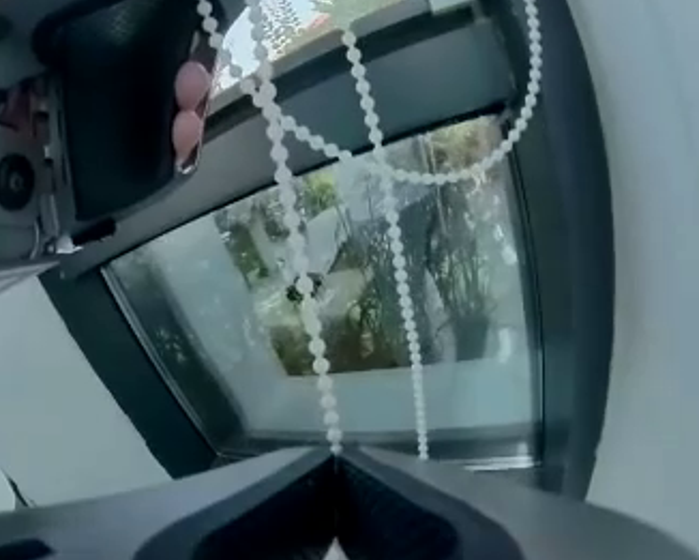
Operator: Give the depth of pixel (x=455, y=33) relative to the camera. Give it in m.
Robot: 0.21 meters
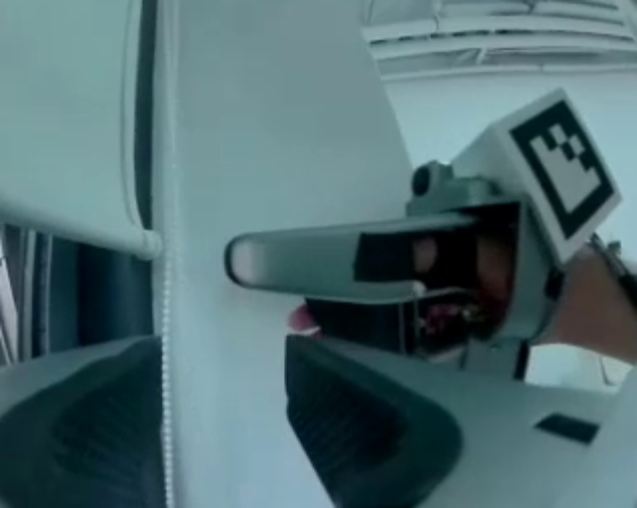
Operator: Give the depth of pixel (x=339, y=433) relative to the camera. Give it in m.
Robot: 0.08 meters
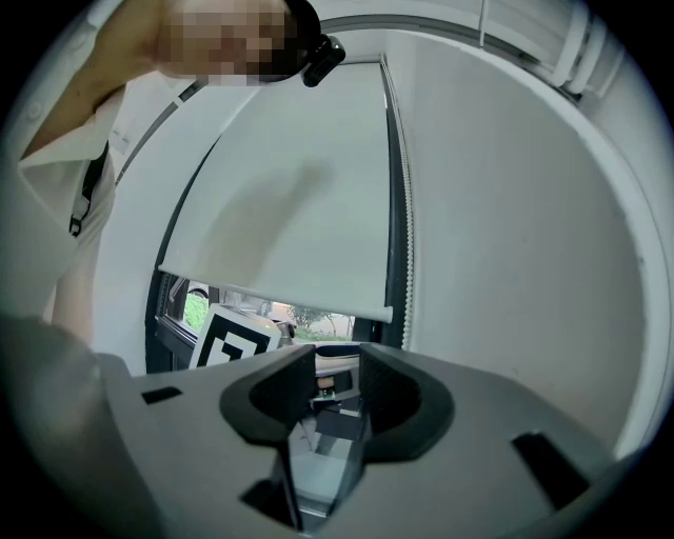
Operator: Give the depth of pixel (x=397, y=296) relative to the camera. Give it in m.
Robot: 0.22 meters
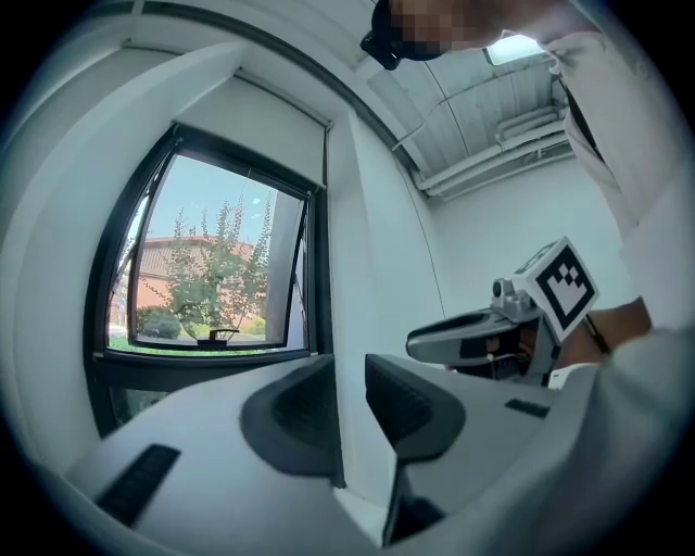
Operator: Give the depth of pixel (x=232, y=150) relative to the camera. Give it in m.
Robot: 0.47 meters
